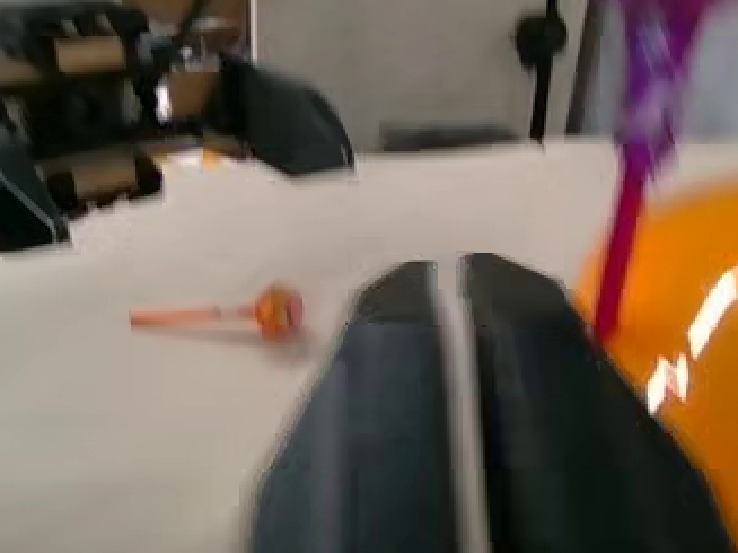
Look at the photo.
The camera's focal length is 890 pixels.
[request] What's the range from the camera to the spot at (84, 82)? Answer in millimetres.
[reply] Estimated at 250 mm.
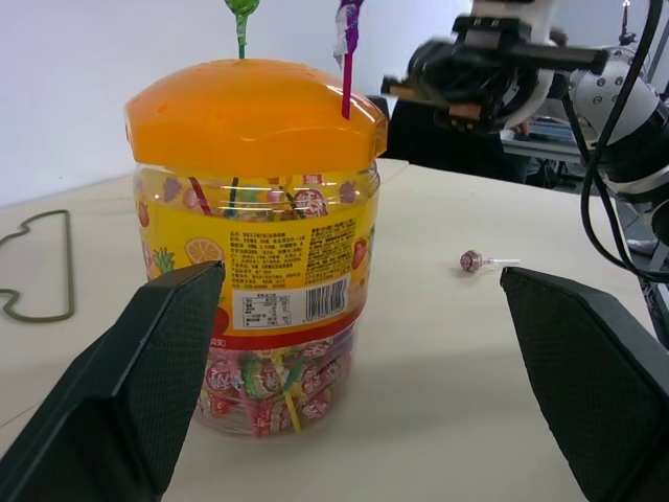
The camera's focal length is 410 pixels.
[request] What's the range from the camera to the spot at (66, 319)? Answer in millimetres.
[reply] Estimated at 328 mm.
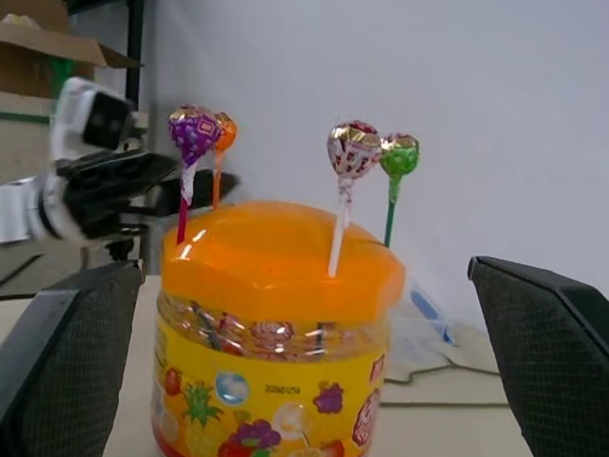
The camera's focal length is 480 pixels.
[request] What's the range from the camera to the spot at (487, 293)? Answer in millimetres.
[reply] Estimated at 97 mm.
